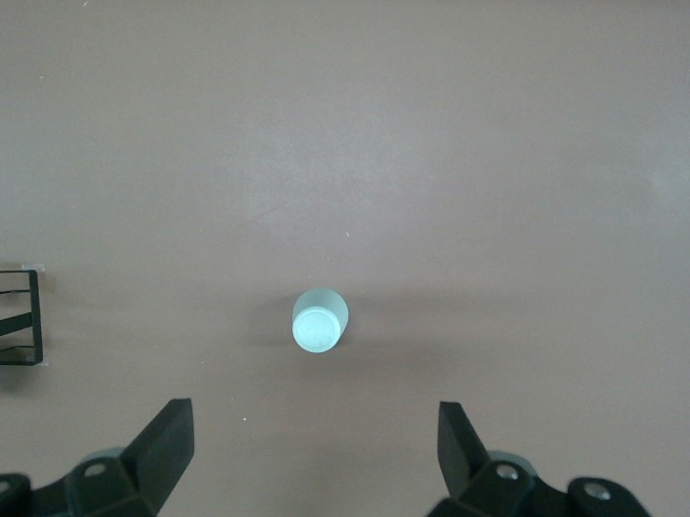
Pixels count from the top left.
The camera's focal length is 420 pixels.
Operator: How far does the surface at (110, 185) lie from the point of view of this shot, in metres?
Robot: 0.557 metres.
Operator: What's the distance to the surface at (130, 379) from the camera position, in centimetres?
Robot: 58.3 centimetres.
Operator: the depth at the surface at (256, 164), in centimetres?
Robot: 55.5 centimetres.
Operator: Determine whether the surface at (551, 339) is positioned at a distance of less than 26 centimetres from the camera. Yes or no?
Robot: No.
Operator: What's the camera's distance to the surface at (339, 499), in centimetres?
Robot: 60.1 centimetres.
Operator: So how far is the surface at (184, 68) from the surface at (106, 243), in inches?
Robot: 10.2 inches.
